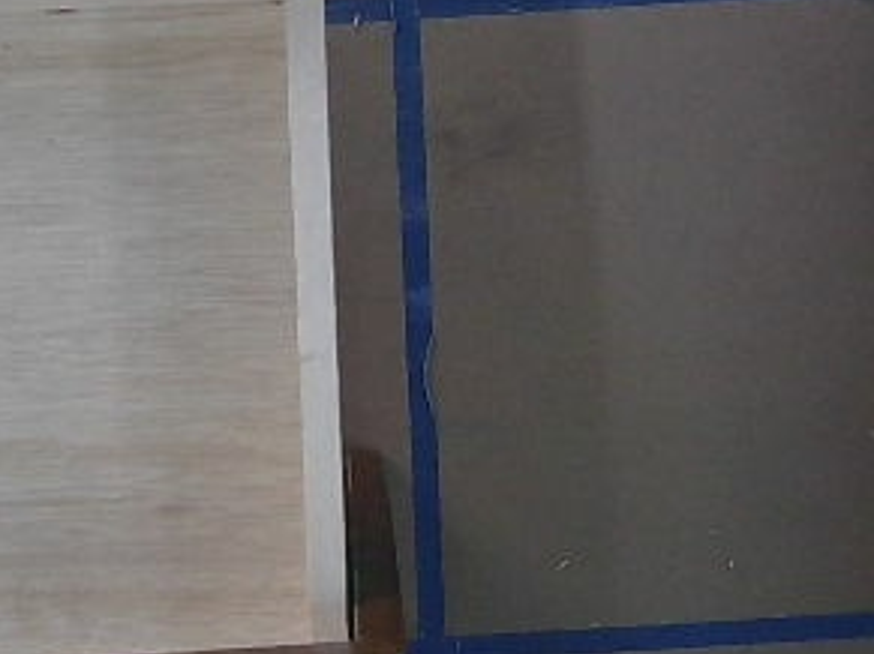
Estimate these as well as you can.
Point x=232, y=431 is 12.0 centimetres above the table.
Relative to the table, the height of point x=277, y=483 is 12.2 centimetres.
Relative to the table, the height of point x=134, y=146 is 11.0 centimetres.
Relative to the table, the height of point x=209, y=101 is 10.9 centimetres.
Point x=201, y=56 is 10.8 centimetres above the table.
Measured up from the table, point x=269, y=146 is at 11.1 centimetres.
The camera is 49.4 centimetres above the table.
